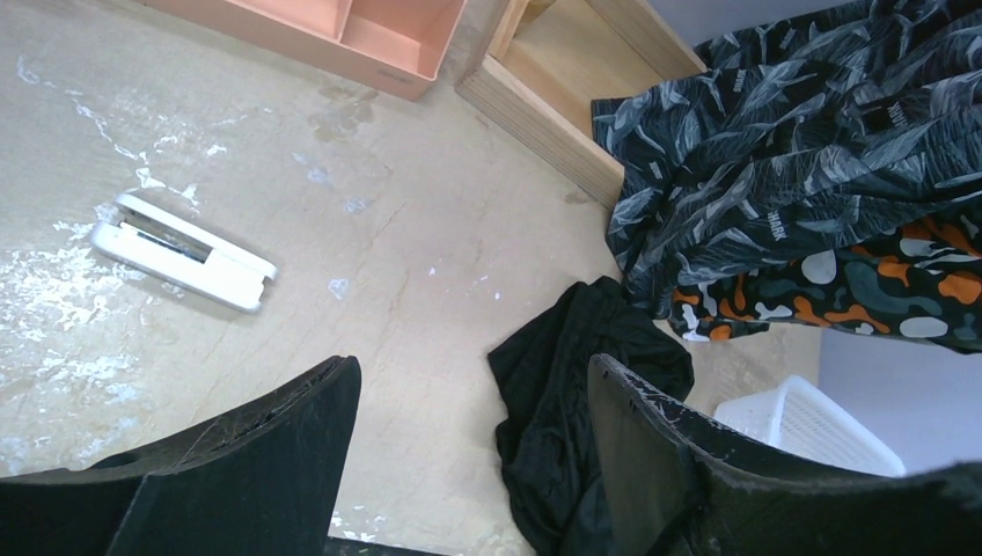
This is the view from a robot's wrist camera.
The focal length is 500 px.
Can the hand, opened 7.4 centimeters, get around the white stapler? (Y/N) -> Y.
